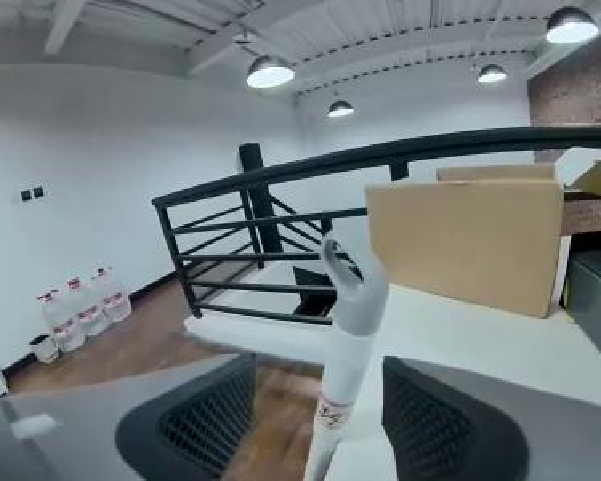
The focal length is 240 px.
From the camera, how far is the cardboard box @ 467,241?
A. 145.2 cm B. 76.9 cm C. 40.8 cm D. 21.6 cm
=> D. 21.6 cm
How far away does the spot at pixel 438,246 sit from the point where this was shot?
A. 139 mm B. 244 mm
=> B. 244 mm
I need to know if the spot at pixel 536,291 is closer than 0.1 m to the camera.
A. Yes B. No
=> B. No
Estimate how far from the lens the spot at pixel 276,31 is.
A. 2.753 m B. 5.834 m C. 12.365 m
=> A. 2.753 m
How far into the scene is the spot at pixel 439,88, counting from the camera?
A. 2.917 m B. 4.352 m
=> B. 4.352 m
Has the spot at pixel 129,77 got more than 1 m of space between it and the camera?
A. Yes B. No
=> A. Yes
